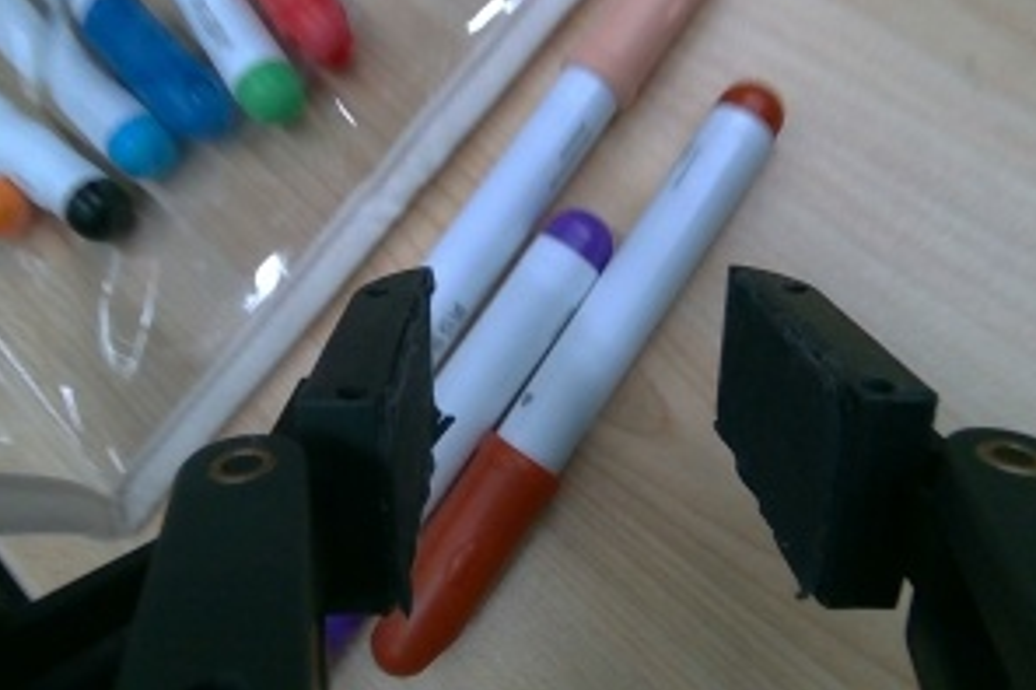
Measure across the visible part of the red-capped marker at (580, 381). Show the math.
Physical size ~ 1.4 cm
Edge pixels: (546, 358), (607, 399)
Apparent size = sqrt((607 - 546)**2 + (399 - 358)**2) = 73 px
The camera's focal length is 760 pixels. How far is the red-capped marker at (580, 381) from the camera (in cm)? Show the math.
Distance = focal length * physical size / apparent size = 760 * 1.4 / 73 = 14.6 cm
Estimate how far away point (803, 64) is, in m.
0.169
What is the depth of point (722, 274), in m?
0.160
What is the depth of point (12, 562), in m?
0.167
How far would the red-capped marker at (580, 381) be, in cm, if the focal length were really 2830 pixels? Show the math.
Distance = focal length * physical size / apparent size = 2830 * 1.4 / 73 = 54.3 cm
